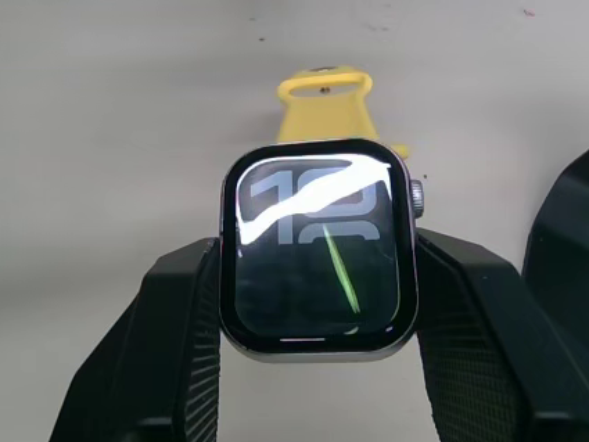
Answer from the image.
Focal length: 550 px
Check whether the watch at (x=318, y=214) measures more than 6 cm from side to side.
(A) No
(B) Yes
(A) No
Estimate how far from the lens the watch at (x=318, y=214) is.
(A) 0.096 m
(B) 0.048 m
(A) 0.096 m
